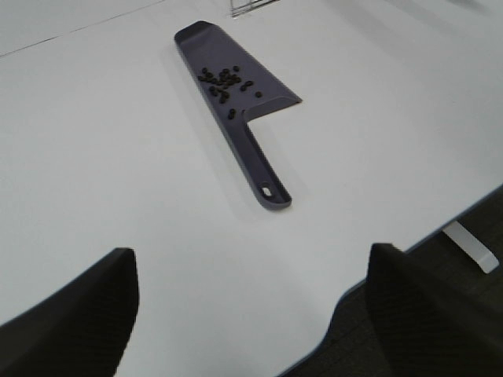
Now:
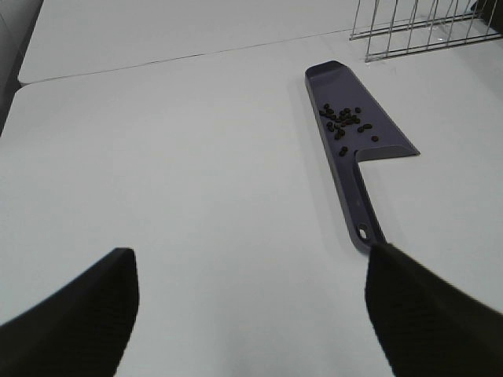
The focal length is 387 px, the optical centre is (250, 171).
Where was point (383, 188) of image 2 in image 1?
[276, 141]
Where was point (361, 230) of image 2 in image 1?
[264, 188]
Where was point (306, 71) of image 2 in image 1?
[175, 37]
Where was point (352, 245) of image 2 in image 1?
[258, 204]
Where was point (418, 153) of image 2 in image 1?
[300, 100]
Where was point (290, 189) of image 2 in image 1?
[187, 165]
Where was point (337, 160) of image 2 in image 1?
[227, 124]
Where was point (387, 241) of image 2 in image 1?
[289, 192]
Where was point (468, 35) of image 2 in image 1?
out of view
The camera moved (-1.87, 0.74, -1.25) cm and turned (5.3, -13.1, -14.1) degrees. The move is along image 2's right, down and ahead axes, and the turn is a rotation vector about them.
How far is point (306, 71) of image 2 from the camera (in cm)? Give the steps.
Match in image 1: (175, 37)
Lens distortion: small
Corrected for the turn = (175, 37) rotated by (-5.3, 13.1, 14.1) degrees = (294, 74)
Shift in x = 294 - 306 = -12 px
Pixels from centre = 294 - 250 = 44 px
Depth = (focal length * move right - pixels from centre * move ahead) / shift = (387 * (-1.87) - 44 * (-1.25)) / (-12) = (-723.69 - (-55)) / (-12) = -668.69 / (-12) = 55.7 cm
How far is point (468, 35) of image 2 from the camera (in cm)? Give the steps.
Match in image 1: out of view, so can't triangulate
Depth ≈ 61.7 cm
